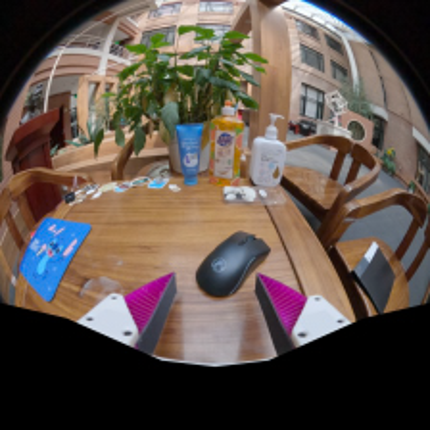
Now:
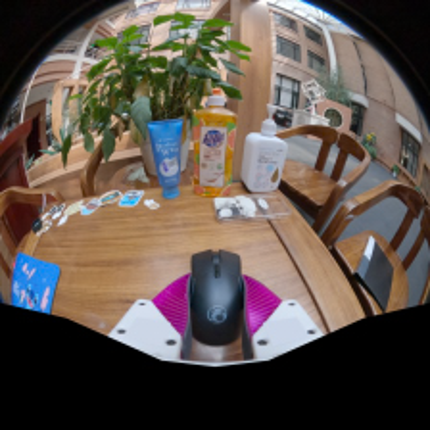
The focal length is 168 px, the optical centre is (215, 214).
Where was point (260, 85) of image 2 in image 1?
[280, 95]
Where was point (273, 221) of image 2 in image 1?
[269, 207]
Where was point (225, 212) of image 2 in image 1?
[230, 196]
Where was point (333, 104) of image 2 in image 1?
[355, 116]
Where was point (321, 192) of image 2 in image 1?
[330, 198]
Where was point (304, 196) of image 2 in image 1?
[313, 200]
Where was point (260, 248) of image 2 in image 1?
[253, 223]
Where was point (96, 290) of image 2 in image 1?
[121, 240]
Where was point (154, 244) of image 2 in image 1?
[173, 213]
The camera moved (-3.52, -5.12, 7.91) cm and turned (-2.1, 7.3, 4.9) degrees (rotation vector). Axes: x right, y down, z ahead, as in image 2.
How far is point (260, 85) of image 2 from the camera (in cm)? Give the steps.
In image 1: (280, 95)
Lens distortion: too large to triangulate
Depth by eye ≈ 104.7 cm
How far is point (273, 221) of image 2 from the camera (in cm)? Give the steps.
In image 1: (269, 207)
Lens distortion: small
With the camera's turn undone = (269, 207) rotated by (2.1, -7.3, -4.9) degrees = (245, 198)
Shift in x = 245 − 273 = -28 px
Pixels from centre = 245 − 215 = 30 px
Depth = (focal length × move right − pixels from centre × move ahead) / shift = (168 × (-3.52) − 30 × 7.91) / (-28) = (-591.36 − 237.3) / (-28) = -828.66 / (-28) = 29.6 cm
